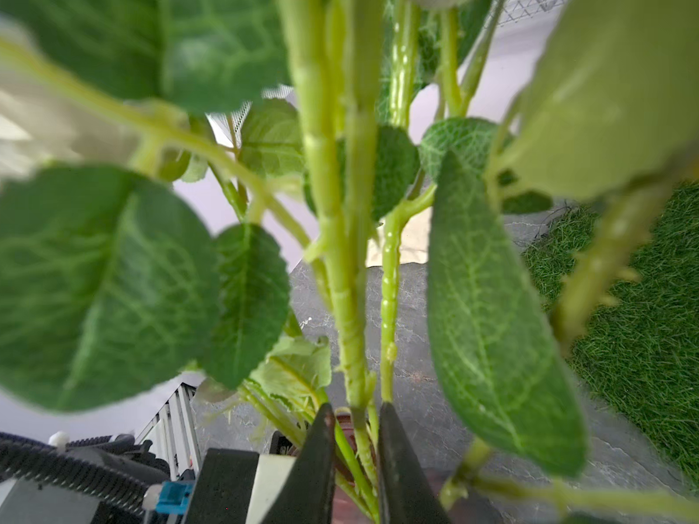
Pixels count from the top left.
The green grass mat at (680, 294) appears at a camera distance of 272 millimetres.
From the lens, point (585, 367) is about 294 millimetres away.
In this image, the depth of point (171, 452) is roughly 579 millimetres.
